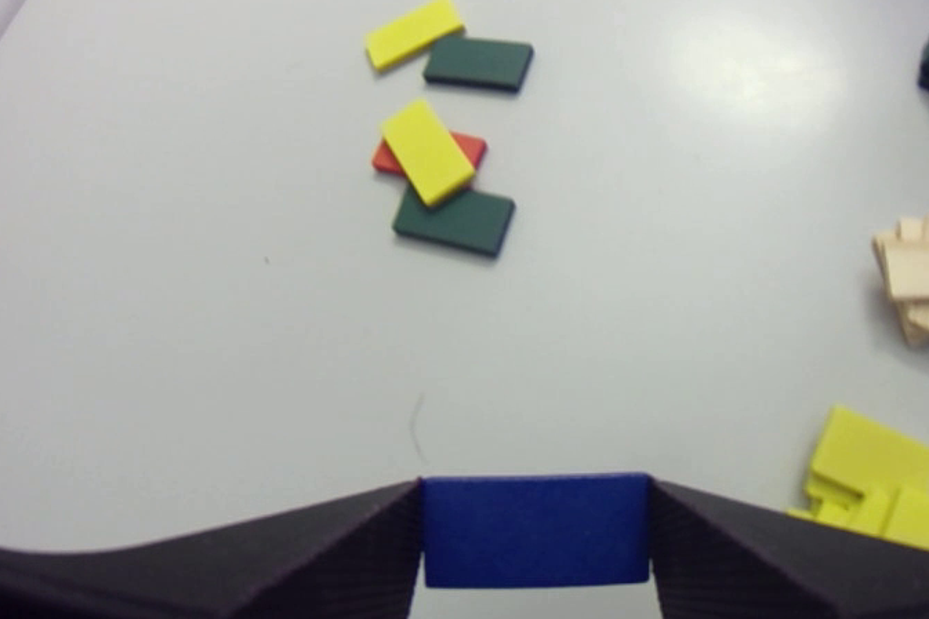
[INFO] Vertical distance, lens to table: 20 cm
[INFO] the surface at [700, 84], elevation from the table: 0 cm
